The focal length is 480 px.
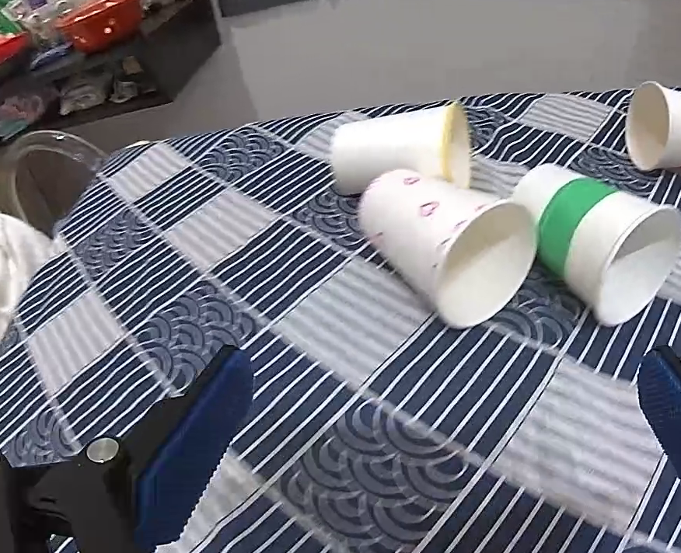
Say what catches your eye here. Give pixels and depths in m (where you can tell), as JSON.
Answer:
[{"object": "heart-print cup", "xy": [445, 247], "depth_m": 0.220}, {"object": "yellow-rimmed cup", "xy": [397, 154], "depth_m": 0.307}, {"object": "clear chair", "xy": [54, 169]}, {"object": "shelf", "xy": [79, 60], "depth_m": 0.698}, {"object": "green-banded cup", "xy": [594, 238], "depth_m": 0.211}]

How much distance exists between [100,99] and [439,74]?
0.725m

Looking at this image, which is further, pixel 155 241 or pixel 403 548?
pixel 155 241

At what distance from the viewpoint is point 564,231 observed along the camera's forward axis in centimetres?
23.1

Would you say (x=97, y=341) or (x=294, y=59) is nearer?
(x=97, y=341)

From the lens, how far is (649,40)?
0.833 meters

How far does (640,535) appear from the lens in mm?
159

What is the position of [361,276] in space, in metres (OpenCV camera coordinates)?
(0.013, 0.000, 0.305)

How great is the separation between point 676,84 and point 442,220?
3.634 feet

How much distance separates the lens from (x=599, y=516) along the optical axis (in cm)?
17.1

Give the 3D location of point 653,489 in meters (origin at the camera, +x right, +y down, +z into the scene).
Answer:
(0.136, 0.105, 0.171)

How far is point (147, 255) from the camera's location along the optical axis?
1.183 feet

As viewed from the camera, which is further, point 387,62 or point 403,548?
point 387,62

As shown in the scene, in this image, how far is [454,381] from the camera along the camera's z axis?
23.9cm

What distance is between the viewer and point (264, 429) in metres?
0.241

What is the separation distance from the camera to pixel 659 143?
0.959 feet

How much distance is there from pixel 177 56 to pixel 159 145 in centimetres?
40.9

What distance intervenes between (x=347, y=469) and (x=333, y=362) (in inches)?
2.54
